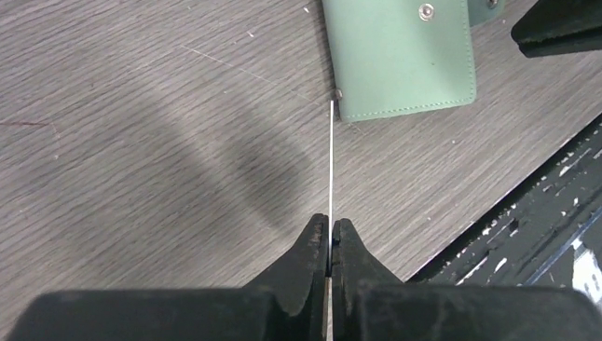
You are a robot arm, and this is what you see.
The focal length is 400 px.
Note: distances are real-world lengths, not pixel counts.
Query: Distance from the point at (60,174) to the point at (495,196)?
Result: 259 mm.
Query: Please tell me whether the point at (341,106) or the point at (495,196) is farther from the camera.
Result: The point at (495,196).
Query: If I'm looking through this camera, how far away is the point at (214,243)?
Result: 213 mm.
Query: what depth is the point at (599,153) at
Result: 306 mm.
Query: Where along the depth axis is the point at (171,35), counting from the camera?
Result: 200 mm.
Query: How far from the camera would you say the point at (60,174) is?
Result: 189 mm.
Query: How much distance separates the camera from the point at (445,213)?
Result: 259 mm.
